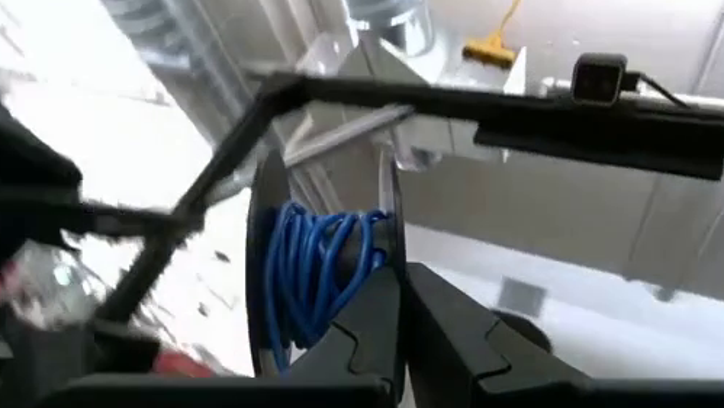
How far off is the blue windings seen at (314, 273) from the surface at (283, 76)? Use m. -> 0.62 meters
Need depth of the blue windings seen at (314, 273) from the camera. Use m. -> 0.12 meters
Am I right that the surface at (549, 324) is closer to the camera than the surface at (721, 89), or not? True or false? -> false
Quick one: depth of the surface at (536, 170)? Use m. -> 2.82 meters
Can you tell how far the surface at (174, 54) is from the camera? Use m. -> 2.55 meters
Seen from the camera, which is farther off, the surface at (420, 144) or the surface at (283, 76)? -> the surface at (420, 144)
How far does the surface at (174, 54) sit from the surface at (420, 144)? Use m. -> 1.46 meters
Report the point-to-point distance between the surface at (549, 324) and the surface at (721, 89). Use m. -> 1.89 meters
